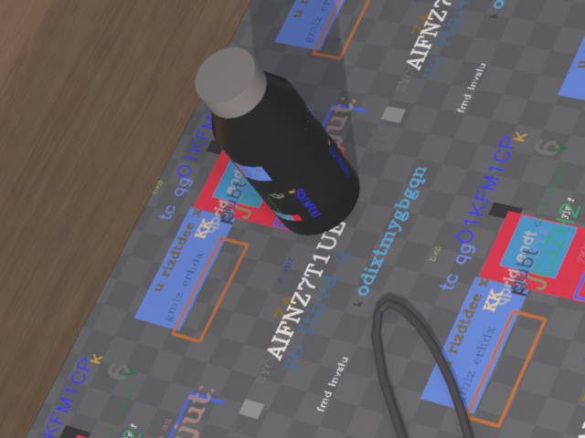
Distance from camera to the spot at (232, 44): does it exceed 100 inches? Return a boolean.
false
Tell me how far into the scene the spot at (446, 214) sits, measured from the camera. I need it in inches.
approx. 41.3 inches
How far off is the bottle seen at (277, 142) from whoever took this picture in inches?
approx. 39.8 inches
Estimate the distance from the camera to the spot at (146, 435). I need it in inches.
approx. 41.5 inches
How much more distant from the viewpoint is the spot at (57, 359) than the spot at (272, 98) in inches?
approx. 45.1 inches
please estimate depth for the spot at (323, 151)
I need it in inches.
approx. 40.9 inches
